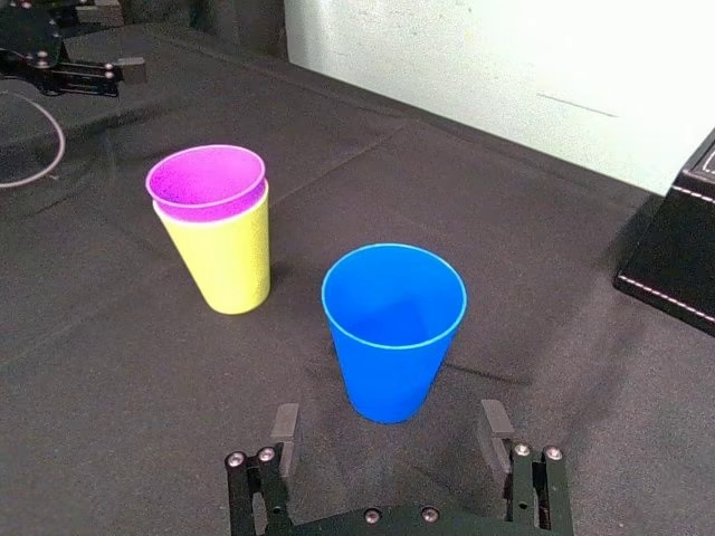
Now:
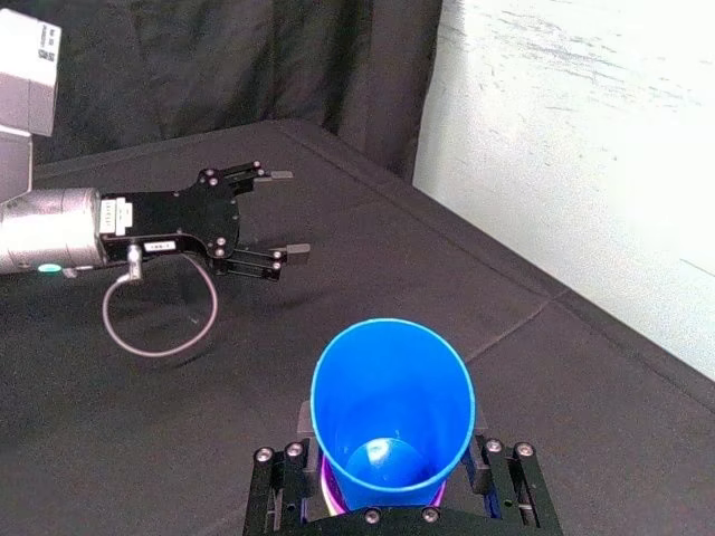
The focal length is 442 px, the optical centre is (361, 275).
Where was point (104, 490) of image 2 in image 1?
out of view
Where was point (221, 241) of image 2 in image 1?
[42, 54]
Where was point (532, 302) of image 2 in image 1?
[391, 124]
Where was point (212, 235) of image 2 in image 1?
[31, 49]
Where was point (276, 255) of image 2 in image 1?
[108, 66]
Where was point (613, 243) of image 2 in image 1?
[482, 97]
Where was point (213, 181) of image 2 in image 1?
[26, 5]
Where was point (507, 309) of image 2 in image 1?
[368, 132]
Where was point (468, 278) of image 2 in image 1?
[332, 116]
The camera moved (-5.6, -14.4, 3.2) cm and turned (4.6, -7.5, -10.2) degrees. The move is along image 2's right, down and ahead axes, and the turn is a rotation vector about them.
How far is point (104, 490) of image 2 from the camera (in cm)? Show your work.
Match in image 1: out of view, so can't triangulate
Depth ≈ 29.5 cm
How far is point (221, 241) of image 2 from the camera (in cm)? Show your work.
Match in image 1: (42, 54)
Lens distortion: small
Without the rotation = (42, 54) rotated by (-4.6, 7.5, 10.2) degrees = (167, 69)
Shift in y = 69 - 241 = -172 px
Pixels from centre = 69 - 275 = -206 px
Depth = (focal length × move down - pixels from centre × move ahead) / shift = (442 × (-14.4) - (-206) × 3.2) / (-172) = (-6364.8 - (-659.2)) / (-172) = -5705.6 / (-172) = 33.2 cm
